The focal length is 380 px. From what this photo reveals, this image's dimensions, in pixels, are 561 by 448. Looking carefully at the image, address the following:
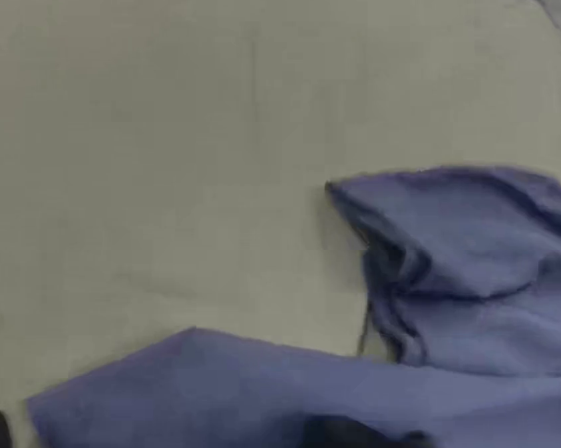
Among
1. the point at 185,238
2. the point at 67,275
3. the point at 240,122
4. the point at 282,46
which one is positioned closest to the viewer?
the point at 67,275

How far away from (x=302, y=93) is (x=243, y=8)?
8.0 centimetres

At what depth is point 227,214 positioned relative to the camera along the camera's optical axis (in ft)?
0.514

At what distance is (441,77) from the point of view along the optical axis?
0.277m

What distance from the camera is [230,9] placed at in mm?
224

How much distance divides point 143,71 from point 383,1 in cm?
24.4

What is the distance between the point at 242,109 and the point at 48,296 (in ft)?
0.415

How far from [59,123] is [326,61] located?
6.38 inches

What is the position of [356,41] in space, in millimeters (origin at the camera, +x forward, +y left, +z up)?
(254, -61, 127)

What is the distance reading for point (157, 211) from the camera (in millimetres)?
146

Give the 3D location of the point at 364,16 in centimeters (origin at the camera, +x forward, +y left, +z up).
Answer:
(27.8, -7.7, 16.2)

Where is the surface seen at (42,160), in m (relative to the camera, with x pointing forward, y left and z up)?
(0.137, 0.098, 0.029)

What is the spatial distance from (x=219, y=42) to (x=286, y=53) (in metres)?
0.041

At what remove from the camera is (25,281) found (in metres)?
0.115

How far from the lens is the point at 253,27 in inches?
8.71

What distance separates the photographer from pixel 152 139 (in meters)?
0.160

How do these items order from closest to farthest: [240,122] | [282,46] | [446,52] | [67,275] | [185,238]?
[67,275], [185,238], [240,122], [282,46], [446,52]

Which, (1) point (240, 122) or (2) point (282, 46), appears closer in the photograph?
(1) point (240, 122)

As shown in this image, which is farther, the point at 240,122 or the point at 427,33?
the point at 427,33

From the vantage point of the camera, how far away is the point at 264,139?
18.1 cm

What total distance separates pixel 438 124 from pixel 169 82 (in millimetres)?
174

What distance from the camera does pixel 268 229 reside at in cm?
16.1

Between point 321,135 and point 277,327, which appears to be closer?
point 277,327
